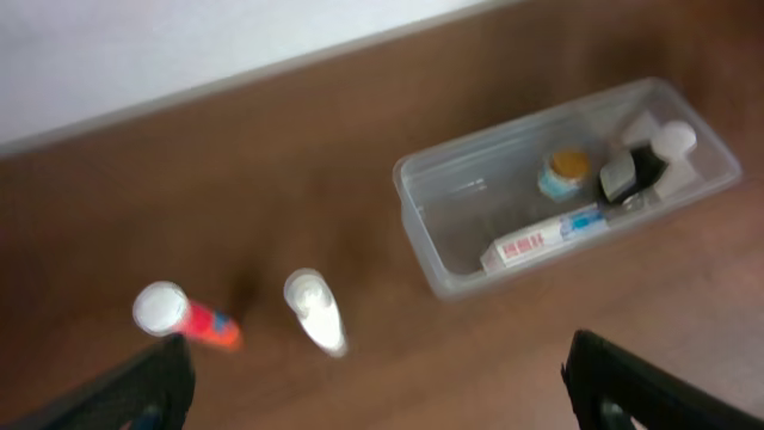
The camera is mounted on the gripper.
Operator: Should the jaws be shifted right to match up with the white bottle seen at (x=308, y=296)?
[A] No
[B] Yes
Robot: A
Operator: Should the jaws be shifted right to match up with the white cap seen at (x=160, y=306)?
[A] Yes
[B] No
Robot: B
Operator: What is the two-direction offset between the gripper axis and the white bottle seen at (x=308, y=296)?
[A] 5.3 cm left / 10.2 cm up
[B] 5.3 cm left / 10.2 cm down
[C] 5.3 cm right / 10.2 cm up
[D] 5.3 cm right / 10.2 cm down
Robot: B
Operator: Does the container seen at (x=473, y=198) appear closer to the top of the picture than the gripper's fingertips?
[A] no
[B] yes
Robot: B
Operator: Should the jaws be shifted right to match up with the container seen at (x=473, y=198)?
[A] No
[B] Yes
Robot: B
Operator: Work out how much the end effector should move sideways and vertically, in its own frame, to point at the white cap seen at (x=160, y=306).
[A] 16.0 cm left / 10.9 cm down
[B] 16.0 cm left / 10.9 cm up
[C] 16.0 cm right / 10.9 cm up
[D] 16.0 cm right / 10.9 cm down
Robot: A
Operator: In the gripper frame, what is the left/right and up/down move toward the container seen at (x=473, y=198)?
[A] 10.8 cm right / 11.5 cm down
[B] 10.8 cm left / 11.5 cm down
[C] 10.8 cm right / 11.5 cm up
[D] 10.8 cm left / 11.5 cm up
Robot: A
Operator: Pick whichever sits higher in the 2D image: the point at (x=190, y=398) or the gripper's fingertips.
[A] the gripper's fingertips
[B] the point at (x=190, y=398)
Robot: A
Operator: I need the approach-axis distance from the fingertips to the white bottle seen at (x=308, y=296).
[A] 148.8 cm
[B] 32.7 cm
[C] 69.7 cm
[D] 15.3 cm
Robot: D
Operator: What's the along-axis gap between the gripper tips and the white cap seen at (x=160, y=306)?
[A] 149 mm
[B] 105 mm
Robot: A
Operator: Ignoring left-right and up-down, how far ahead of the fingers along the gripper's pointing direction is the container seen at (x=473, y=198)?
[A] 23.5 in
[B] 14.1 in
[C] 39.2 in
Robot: B
